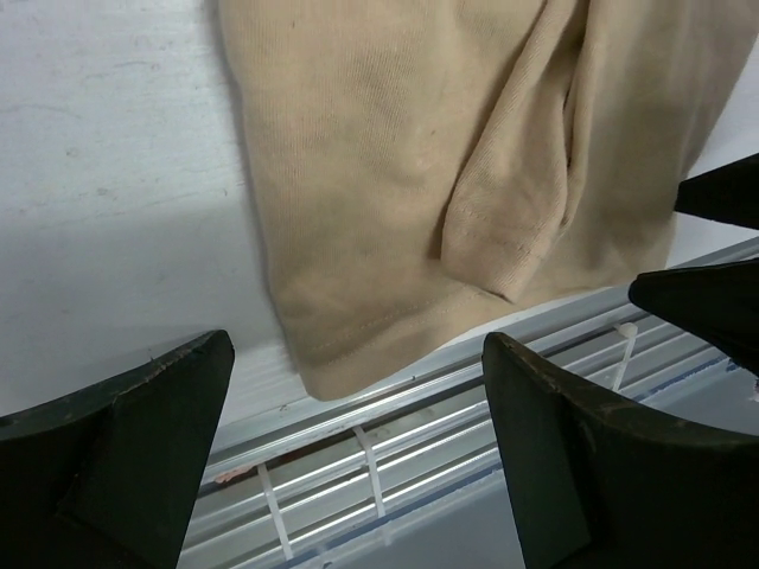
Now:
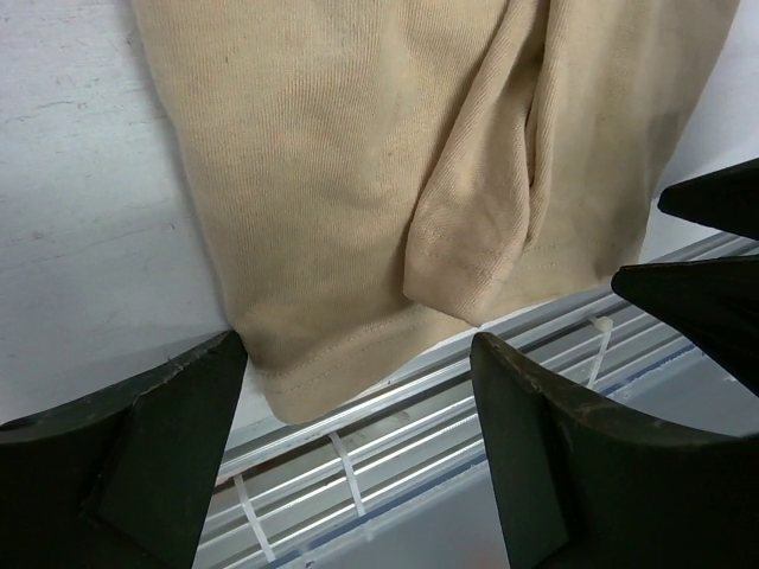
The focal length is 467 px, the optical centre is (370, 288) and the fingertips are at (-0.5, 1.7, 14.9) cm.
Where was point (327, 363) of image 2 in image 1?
[363, 340]
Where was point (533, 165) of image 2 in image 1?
[570, 146]
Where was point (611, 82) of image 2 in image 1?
[645, 70]
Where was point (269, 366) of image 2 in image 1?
[306, 341]
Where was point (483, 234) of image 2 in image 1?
[520, 212]
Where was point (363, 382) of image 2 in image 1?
[395, 364]
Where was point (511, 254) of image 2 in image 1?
[549, 231]
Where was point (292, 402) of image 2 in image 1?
[327, 378]
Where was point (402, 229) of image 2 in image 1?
[440, 210]
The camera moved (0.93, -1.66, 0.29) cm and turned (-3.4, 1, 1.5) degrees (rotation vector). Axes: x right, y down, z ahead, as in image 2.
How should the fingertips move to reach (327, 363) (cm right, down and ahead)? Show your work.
Match in image 1: (363, 340)
Lens distortion: small
Without the rotation = (363, 340) rotated by (3.4, -1, -1.5) degrees = (356, 312)
Shift in y = 312 − 363 = -51 px
Pixels from centre = 312 − 288 = 24 px
Depth = (focal length × move down − pixels from centre × move ahead) ÷ shift = (467 × (-1.66) − 24 × 0.29) ÷ (-51) = (-775.22 − 6.96) ÷ (-51) = -782.18 ÷ (-51) = 15.3 cm
Right of the camera = (x − centre x) × depth ÷ focal length = (327 − 370) × 15.3 ÷ 467 = -1.4 cm
Down from the camera = (y − centre y) × depth ÷ focal length = (363 − 288) × 15.3 ÷ 467 = 2.5 cm
Offset = (right, down, depth) − fingertips = (-1.4, 2.5, 15.3) − (-0.5, 1.7, 14.9) = (-0.9, 0.8, 0.4) cm
Between the fingers? yes
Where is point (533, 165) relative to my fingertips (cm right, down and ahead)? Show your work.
Match in image 1: (570, 146)
Lens distortion: small
Without the rotation = (570, 146) rotated by (3.4, -1, -1.5) degrees = (560, 111)
Shift in y = 111 − 165 = -54 px
Pixels from centre = 111 − 288 = -177 px
Depth = (focal length × move down − pixels from centre × move ahead) ÷ shift = (467 × (-1.66) − (-177) × 0.29) ÷ (-54) = (-775.22 − (-51.33)) ÷ (-54) = -723.89 ÷ (-54) = 13.4 cm
Right of the camera = (x − centre x) × depth ÷ focal length = (533 − 370) × 13.4 ÷ 467 = 4.7 cm
Down from the camera = (y − centre y) × depth ÷ focal length = (165 − 288) × 13.4 ÷ 467 = -3.5 cm
Offset = (right, down, depth) − fingertips = (4.7, -3.5, 13.4) − (-0.5, 1.7, 14.9) = (5.2, -5.2, -1.5) cm
Between the fingers? no
